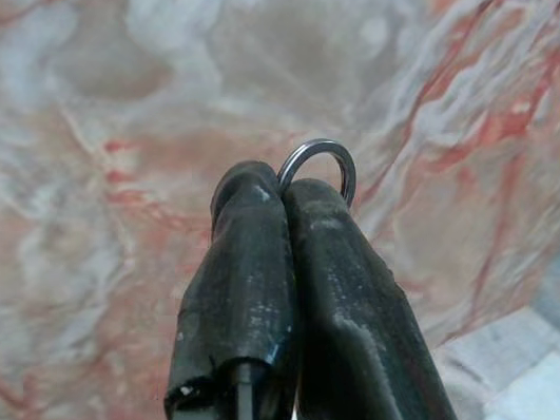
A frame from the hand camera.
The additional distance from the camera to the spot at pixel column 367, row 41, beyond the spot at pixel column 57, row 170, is 49 mm.
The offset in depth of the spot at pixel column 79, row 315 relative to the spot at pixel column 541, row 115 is -114 mm.
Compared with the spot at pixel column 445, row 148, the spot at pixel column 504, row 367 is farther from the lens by 559 mm.
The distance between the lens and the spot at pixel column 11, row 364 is 339 mm.
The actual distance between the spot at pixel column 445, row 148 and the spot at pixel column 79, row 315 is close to 364 mm.
